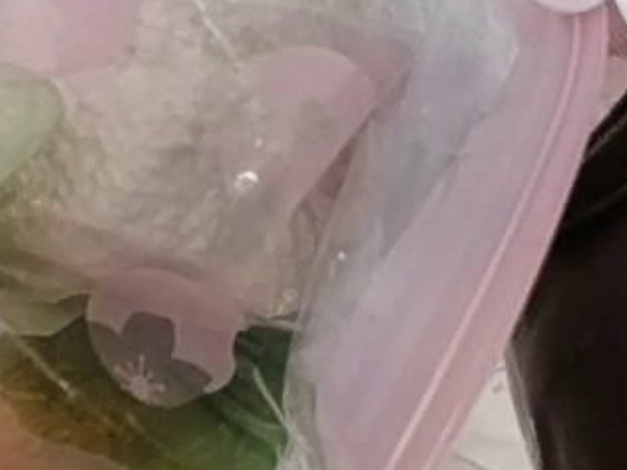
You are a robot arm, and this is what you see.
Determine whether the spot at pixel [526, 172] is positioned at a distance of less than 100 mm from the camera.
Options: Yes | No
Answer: Yes
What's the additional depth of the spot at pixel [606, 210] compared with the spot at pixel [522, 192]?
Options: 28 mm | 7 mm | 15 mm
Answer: 28 mm
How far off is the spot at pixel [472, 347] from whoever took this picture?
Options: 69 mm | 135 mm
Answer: 69 mm
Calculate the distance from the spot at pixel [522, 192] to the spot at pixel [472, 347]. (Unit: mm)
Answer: 17 mm
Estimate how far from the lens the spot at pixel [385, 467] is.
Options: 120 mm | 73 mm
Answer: 73 mm
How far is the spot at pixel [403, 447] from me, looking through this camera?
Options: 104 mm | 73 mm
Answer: 73 mm
